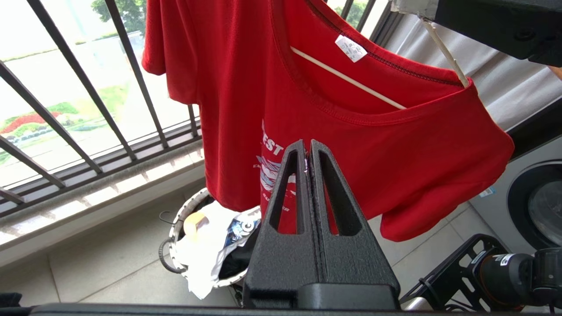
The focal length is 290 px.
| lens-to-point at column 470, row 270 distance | 57 centimetres |
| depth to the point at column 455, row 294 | 58 centimetres |
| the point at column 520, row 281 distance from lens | 50 centimetres |
